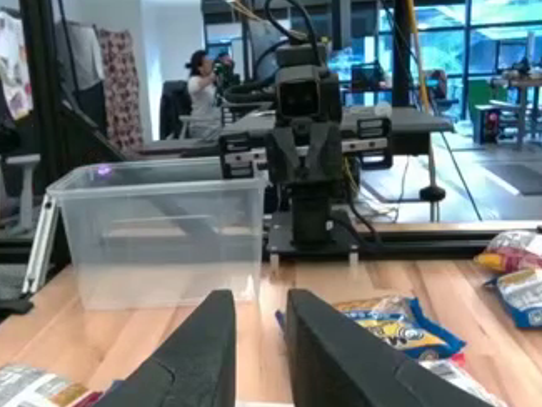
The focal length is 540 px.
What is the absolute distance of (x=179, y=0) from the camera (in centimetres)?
567.5

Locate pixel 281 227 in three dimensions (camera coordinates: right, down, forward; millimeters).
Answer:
(13, 37, 831)

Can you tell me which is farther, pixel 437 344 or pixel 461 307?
pixel 461 307

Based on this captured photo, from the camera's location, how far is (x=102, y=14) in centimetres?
571.8

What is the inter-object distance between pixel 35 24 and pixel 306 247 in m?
0.47

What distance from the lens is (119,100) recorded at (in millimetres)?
6058

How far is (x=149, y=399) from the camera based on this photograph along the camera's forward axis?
2.39 inches

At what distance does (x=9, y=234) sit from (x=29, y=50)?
31.5 cm

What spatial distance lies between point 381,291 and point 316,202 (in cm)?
16.2

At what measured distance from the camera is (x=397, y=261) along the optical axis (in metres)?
0.75

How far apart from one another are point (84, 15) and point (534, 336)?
19.851 ft

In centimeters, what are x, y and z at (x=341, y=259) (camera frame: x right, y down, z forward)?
(9.4, 7.8, 76.1)

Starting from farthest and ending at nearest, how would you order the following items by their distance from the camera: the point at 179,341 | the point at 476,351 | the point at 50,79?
the point at 50,79, the point at 476,351, the point at 179,341

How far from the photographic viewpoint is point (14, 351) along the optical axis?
51.8 cm

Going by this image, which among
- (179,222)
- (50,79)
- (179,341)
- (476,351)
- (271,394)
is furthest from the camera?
(50,79)

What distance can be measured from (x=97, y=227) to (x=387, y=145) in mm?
323

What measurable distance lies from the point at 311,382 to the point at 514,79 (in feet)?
19.88

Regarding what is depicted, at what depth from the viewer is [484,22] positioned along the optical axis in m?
5.66

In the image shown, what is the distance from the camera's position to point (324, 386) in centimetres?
8.0

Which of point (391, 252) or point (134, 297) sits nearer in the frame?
point (134, 297)

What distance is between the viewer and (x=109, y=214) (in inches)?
22.68

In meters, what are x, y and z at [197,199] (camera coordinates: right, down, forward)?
(-0.081, -0.004, 0.582)

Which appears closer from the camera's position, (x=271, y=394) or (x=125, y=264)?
(x=271, y=394)
